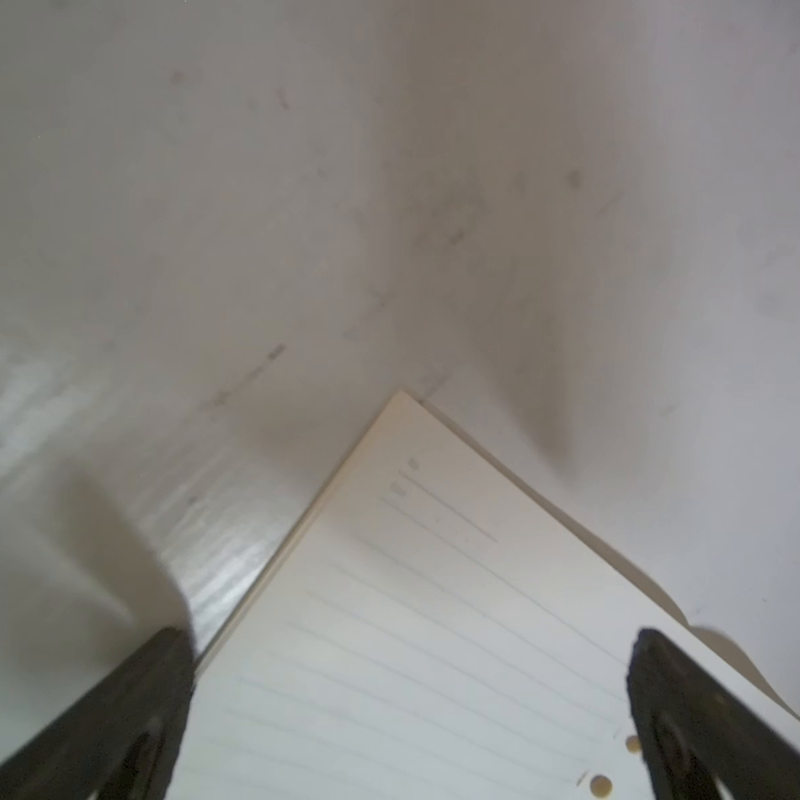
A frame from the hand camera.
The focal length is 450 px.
Operator: Quick one: in the hand's frame, is the lined page at (x=415, y=668) up or down from the tool line, and how far, in cm?
Robot: down: 3.1cm
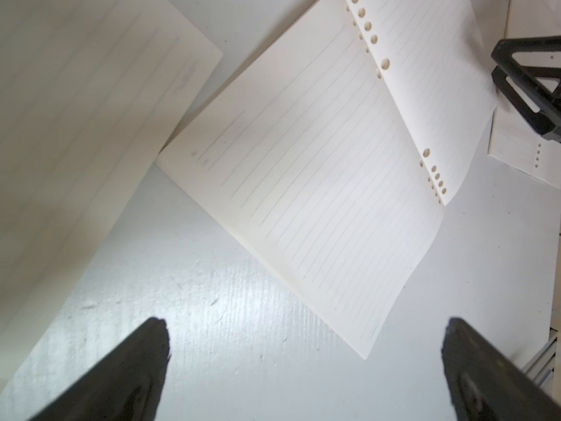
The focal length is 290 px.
Operator: Quick one: in the hand's frame, is the lined page at (x=294, y=158) up or down from the tool line, and how far, in cm?
Robot: up: 1.3cm
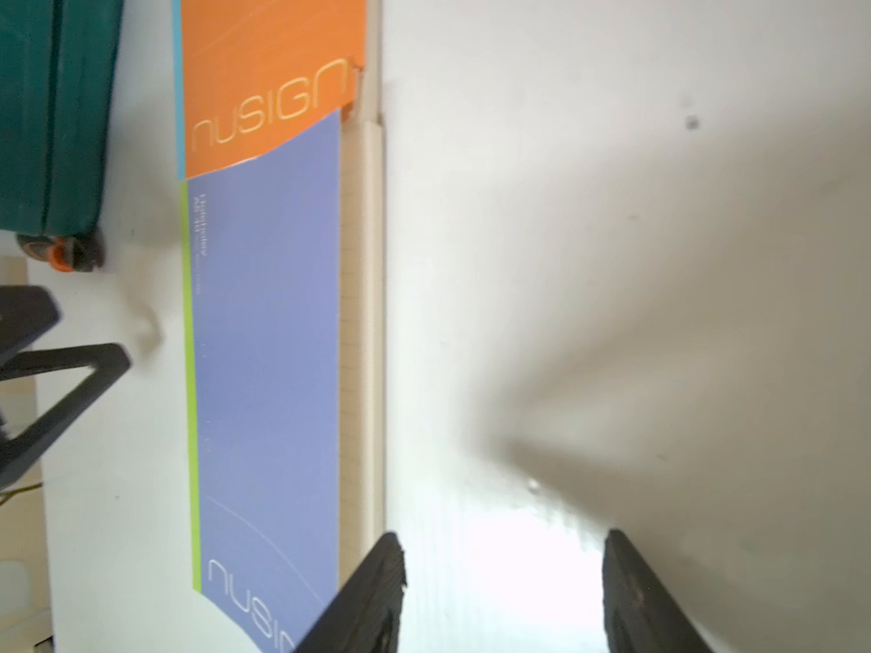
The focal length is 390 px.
Operator: Quick one: in the hand's frame, is the green cover at (x=41, y=114) up or down from the tool line, and how far, in cm?
Robot: up: 9.6cm
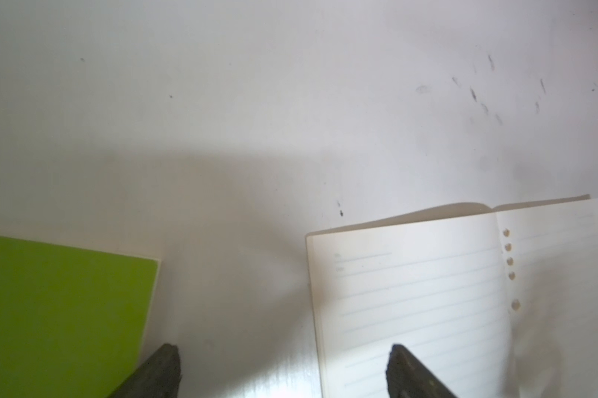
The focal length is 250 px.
Operator: Quick one: in the hand's frame, is the green cover at (x=39, y=310) up or down from the tool line, and how far, in cm?
Robot: up: 2.3cm
